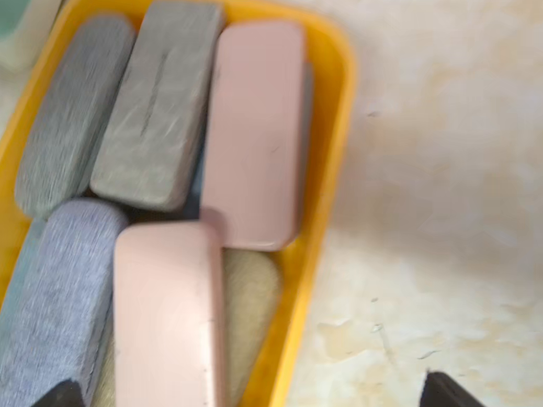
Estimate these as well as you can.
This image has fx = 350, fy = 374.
1. Which way does the grey fabric case at 65,136 travel if it's shoved inward, toward the photo's middle, right or left?
right
2. In a 1x2 grid whose cells are indexed by increasing x, which cell contains the grey fabric case at 65,136, column 1 or column 0?
column 0
